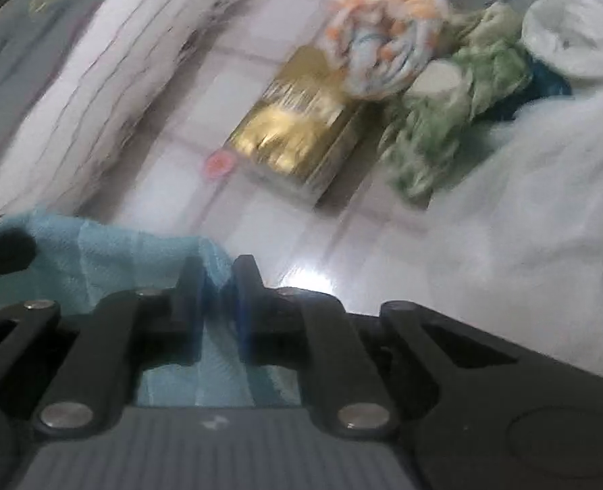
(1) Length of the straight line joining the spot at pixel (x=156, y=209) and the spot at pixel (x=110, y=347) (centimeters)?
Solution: They're about 23.8 cm apart.
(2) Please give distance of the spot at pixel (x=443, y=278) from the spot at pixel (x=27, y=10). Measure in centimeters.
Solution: About 50.9 cm, straight-line.
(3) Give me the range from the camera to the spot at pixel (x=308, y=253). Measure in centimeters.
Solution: Maybe 25.3 cm.
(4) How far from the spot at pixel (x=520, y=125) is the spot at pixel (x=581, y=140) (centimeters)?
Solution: Best guess: 2.7 cm.
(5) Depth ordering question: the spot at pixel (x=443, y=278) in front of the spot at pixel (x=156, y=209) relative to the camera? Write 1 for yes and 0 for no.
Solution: 1
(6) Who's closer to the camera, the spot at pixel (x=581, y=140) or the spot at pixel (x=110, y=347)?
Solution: The spot at pixel (x=110, y=347) is closer to the camera.
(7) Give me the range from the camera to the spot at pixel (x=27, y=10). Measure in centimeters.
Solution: Around 44.6 cm.
